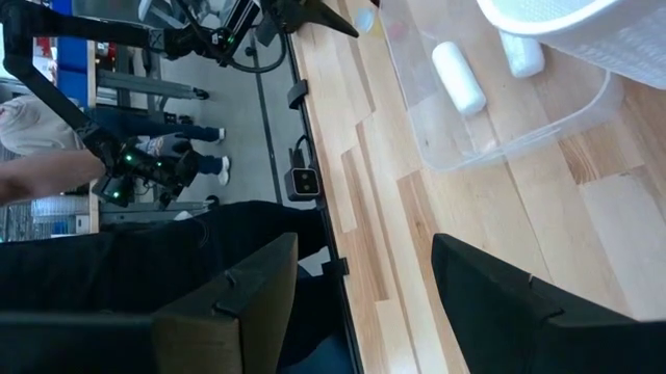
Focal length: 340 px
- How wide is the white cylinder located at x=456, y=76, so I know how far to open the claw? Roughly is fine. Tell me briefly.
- Just about 3 cm.
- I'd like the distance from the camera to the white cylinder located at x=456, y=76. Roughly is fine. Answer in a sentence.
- It's about 33 cm away.
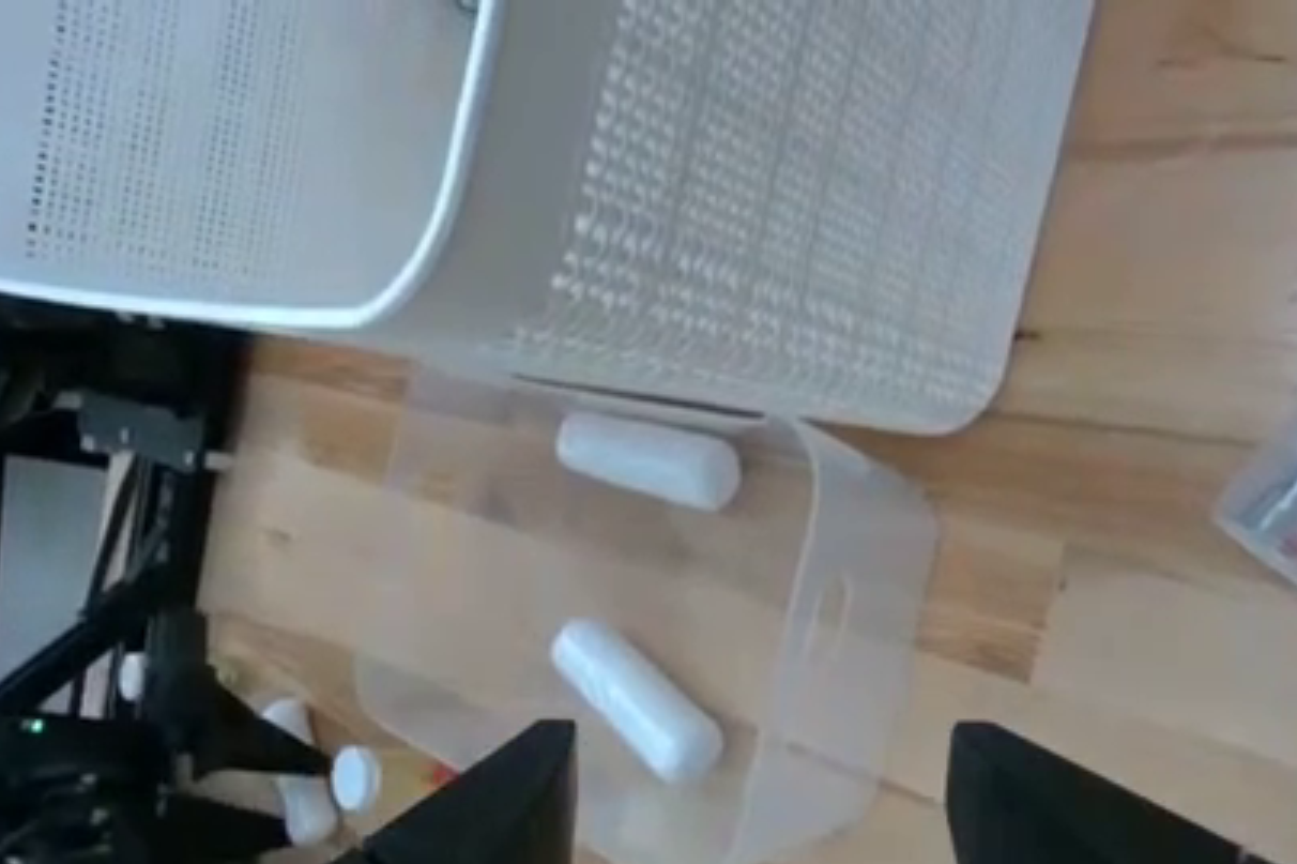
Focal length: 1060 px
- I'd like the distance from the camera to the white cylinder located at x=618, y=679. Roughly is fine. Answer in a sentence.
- It's about 39 cm away.
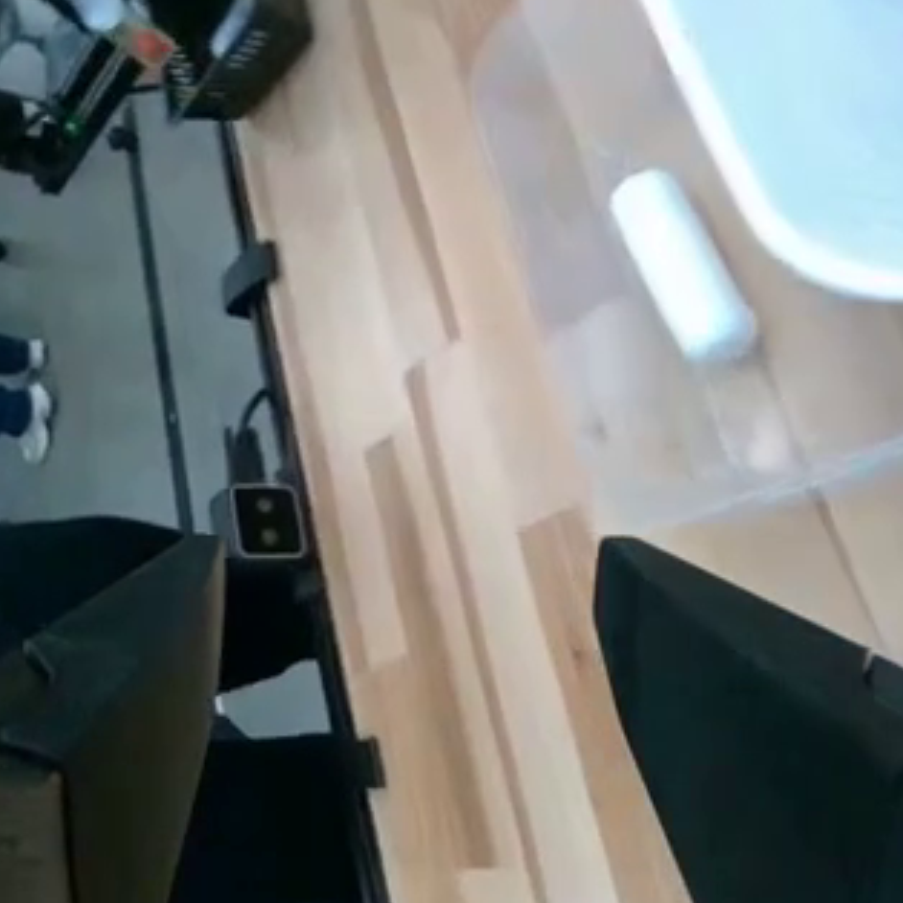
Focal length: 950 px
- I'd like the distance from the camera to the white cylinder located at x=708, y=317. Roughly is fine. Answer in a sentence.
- It's about 33 cm away.
